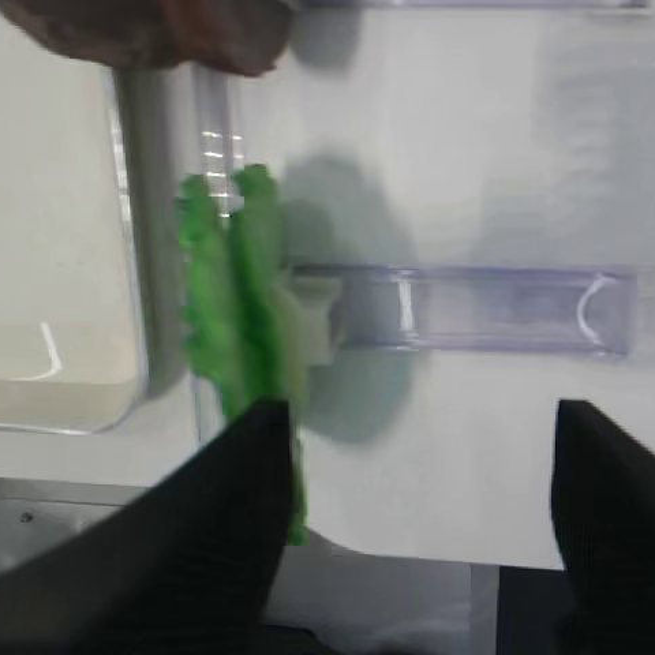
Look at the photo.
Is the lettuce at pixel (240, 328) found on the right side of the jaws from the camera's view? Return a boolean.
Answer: false
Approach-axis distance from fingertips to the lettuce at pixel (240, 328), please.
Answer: Close to 64 mm.
